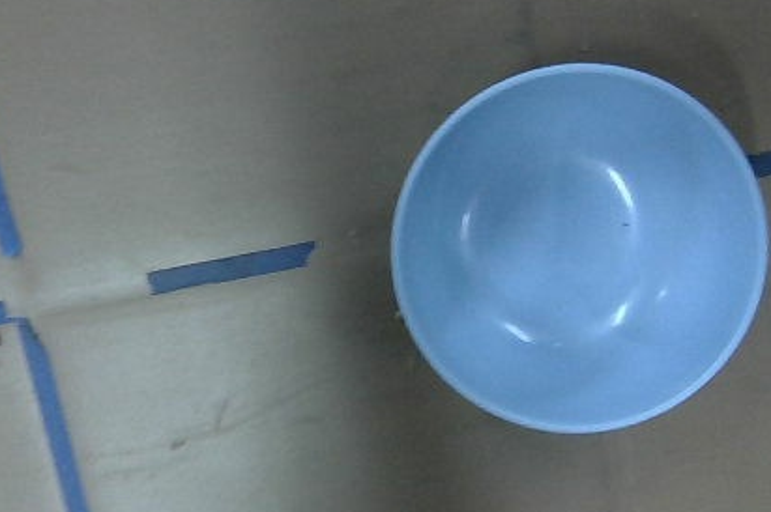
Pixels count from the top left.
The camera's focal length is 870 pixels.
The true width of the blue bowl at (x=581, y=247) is 0.137m.
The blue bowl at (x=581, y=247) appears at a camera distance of 0.363m.
